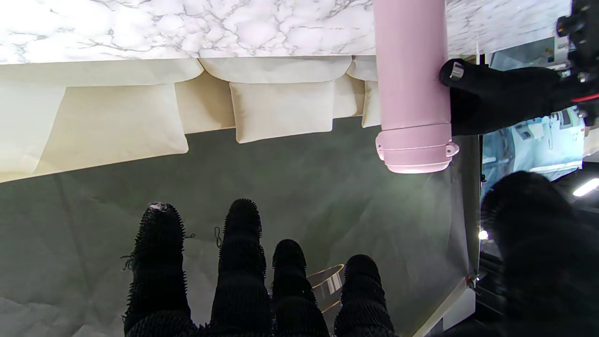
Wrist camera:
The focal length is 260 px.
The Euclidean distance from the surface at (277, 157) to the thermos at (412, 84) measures 0.503 m.
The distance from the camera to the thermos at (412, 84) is 0.242 m.
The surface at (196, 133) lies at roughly 0.587 m from the camera.
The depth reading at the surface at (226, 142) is 0.632 m.
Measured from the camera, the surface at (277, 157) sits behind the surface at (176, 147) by 0.158 m.
